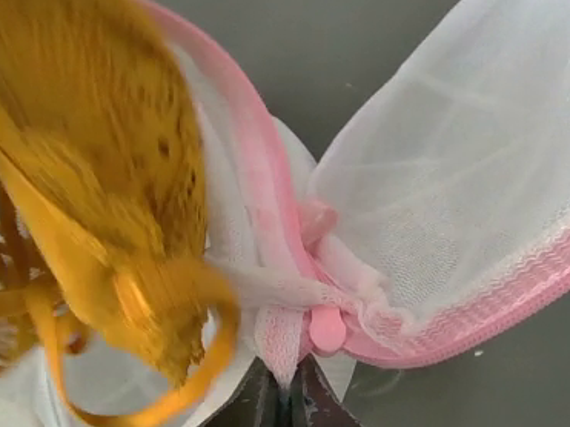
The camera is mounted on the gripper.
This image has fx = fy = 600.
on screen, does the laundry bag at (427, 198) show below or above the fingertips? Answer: above
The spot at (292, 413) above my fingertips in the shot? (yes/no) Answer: no
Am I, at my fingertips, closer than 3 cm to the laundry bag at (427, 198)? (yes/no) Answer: no
